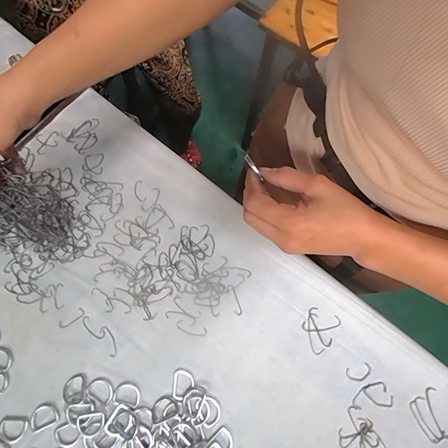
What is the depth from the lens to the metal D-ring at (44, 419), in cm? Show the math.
Opposite edges: (29, 425), (58, 409)
Physical span across the line of sight: about 3.9 cm
Span in pixels = sqrt((58 - 29)^2 + (425 - 409)^2) = 33 px
Focal length: about 310 px
Distance = focal length * physical span / span in pixels = 310 * 3.9 / 33 = 36.6 cm
